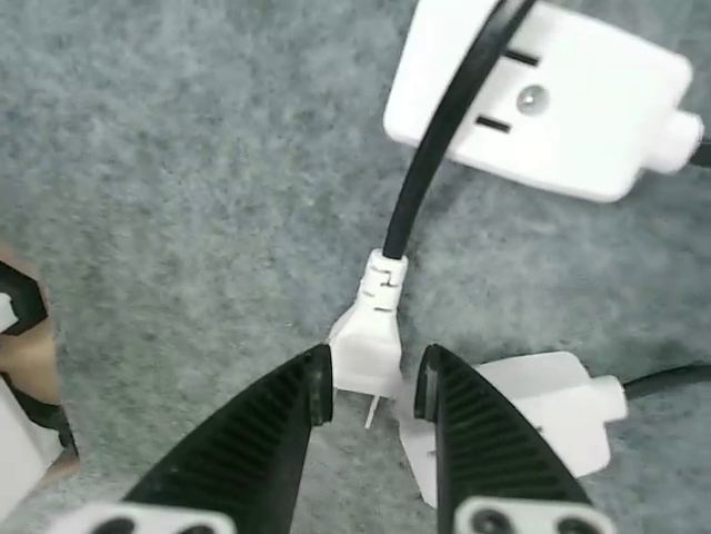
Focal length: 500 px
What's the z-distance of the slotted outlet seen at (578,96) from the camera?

9.4 cm

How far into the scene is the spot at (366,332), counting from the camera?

12.6 cm

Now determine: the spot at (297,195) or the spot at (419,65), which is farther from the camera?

The spot at (297,195)

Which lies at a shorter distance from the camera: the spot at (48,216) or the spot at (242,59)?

The spot at (242,59)

